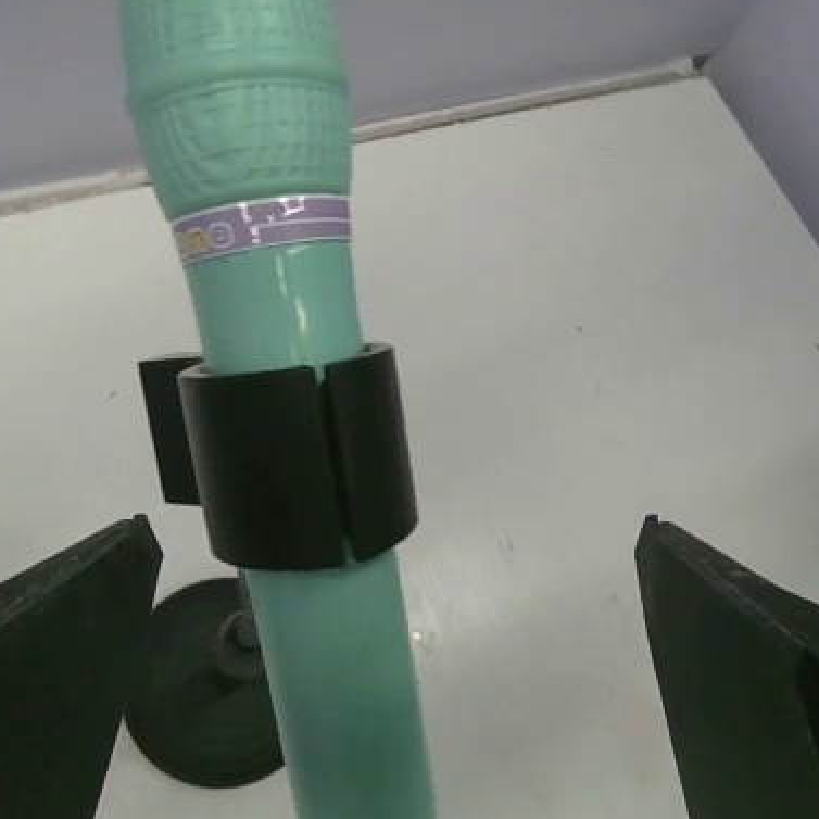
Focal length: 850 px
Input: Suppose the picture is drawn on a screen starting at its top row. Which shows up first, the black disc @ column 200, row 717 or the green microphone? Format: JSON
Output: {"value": "the green microphone"}
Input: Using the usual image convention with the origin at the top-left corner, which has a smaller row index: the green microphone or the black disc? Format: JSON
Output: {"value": "the green microphone"}
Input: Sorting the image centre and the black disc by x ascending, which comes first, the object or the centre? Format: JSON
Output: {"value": "the object"}
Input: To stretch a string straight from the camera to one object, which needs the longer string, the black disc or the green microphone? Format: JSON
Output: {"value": "the black disc"}
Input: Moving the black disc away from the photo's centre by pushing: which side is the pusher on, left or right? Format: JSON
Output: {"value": "right"}
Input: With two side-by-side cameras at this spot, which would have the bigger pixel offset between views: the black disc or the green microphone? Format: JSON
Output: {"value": "the green microphone"}
